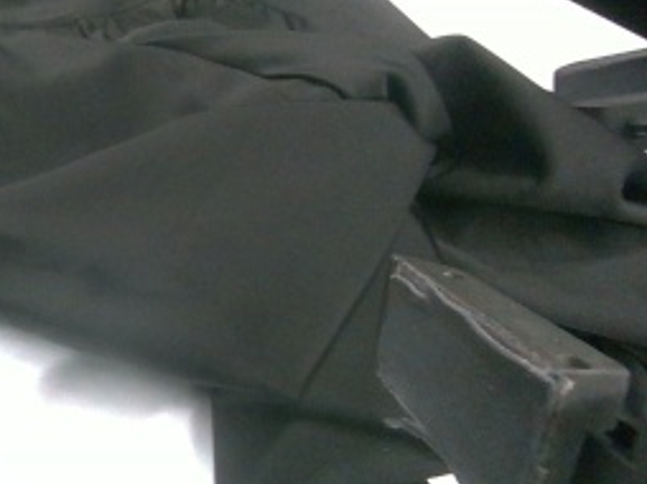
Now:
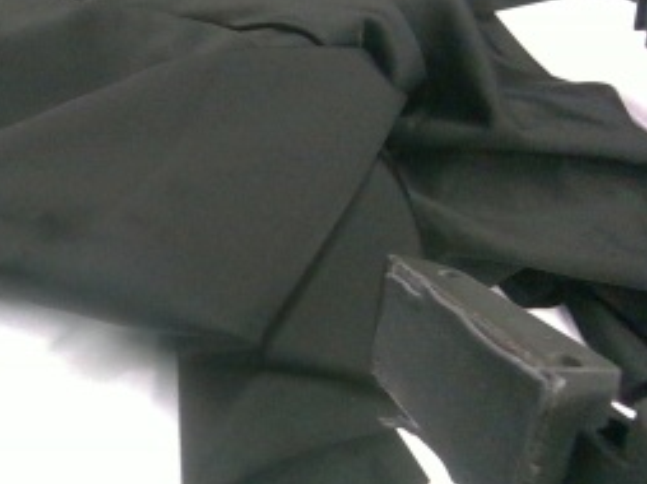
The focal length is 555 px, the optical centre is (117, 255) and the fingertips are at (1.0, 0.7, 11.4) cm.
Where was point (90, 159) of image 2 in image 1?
[129, 208]
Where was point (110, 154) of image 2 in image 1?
[148, 203]
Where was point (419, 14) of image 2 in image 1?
[443, 70]
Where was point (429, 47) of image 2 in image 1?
[454, 102]
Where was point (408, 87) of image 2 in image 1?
[435, 141]
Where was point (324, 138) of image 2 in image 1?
[354, 192]
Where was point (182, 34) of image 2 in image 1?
[213, 80]
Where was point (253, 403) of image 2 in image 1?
[287, 454]
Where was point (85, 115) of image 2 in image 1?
[124, 165]
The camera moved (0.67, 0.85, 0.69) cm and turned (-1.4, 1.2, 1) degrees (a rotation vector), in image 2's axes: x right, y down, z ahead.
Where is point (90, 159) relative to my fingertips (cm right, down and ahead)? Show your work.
Match in image 1: (129, 208)
Lens distortion: small
With the camera's turn undone = (129, 208) rotated by (1.4, -1.2, -1) degrees = (116, 194)
Disparity in y = 194 - 159 = 35 px
Pixels from centre = 194 - 255 = -61 px
Depth = (focal length × move down - pixels from centre × move ahead) / disparity = (555 × 0.85 - (-61) × 0.69) / 35 = (471.75 - (-42.09)) / 35 = 513.84 / 35 = 14.7 cm
Right of the camera = (x - centre x) × depth / focal length = (90 - 117) × 14.7 / 555 = -0.7 cm
Down from the camera = (y - centre y) × depth / focal length = (159 - 255) × 14.7 / 555 = -2.5 cm
Offset = (right, down, depth) - fingertips = (-0.7, -2.5, 14.7) - (1.0, 0.7, 11.4) = (-1.7, -3.2, 3.3) cm
Between the fingers? no
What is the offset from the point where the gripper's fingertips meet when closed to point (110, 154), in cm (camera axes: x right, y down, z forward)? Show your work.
Match in image 1: (148, 203)
Lens distortion: small
With the camera's turn undone = (148, 203) rotated by (1.4, -1.2, -1) degrees = (135, 189)
Disparity in y = 189 - 154 = 35 px
Pixels from centre = 189 - 255 = -66 px
Depth = (focal length × move down - pixels from centre × move ahead) / disparity = (555 × 0.85 - (-66) × 0.69) / 35 = (471.75 - (-45.54)) / 35 = 517.29 / 35 = 14.8 cm
Right of the camera = (x - centre x) × depth / focal length = (110 - 117) × 14.8 / 555 = -0.2 cm
Down from the camera = (y - centre y) × depth / focal length = (154 - 255) × 14.8 / 555 = -2.7 cm
Offset = (right, down, depth) - fingertips = (-0.2, -2.7, 14.8) - (1.0, 0.7, 11.4) = (-1.2, -3.4, 3.4) cm
Between the fingers? no
